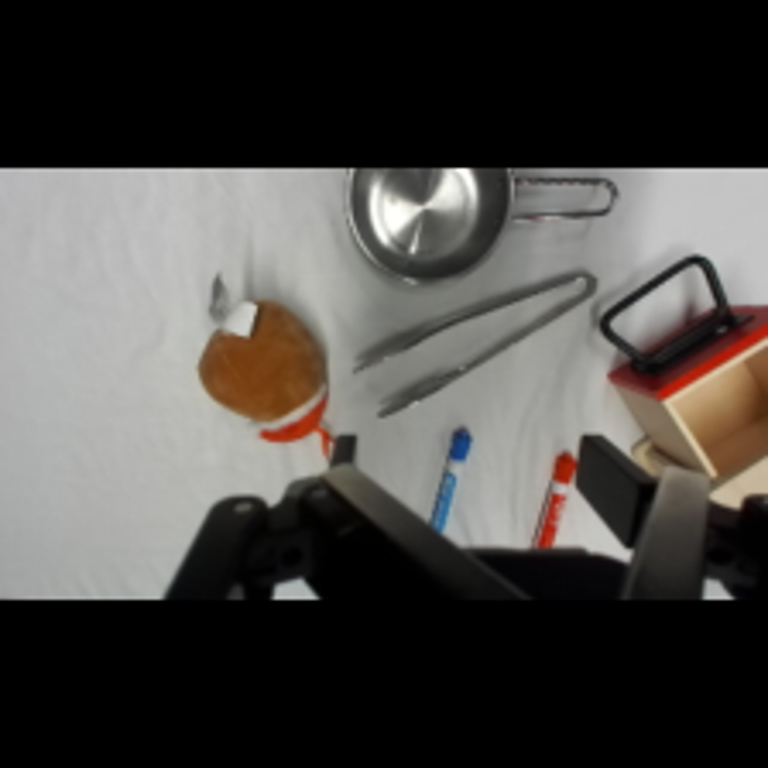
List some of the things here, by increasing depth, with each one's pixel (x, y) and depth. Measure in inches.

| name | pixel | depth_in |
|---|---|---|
| brown plush toy | [262, 365] | 13.2 |
| stainless steel pan | [416, 224] | 14.8 |
| metal tongs | [584, 282] | 15.6 |
| blue marker | [461, 447] | 16.7 |
| red wooden box | [708, 413] | 16.7 |
| red marker | [564, 471] | 17.3 |

